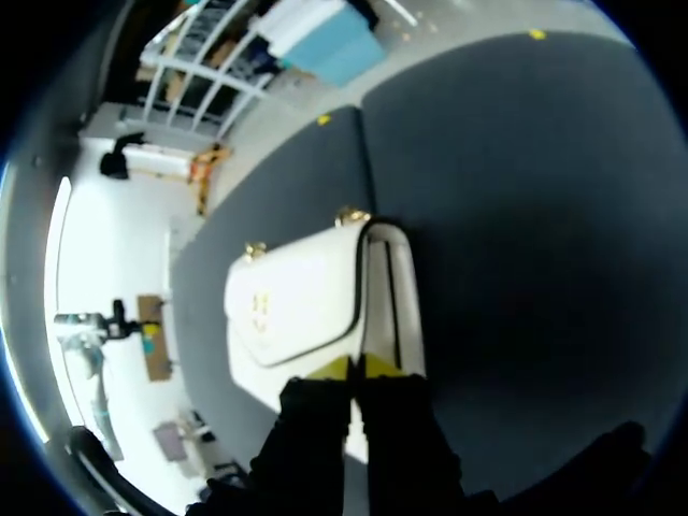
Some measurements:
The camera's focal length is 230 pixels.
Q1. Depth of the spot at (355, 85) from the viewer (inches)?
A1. 50.5 in from the camera.

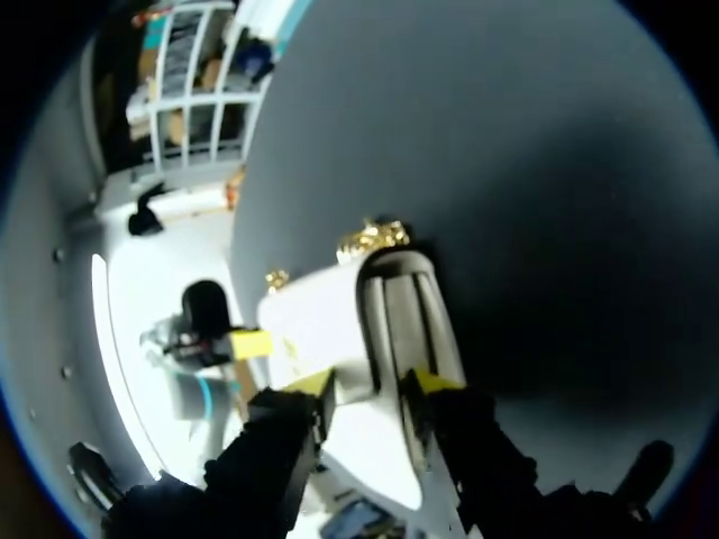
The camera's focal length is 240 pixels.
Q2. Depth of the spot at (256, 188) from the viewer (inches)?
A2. 12.9 in from the camera.

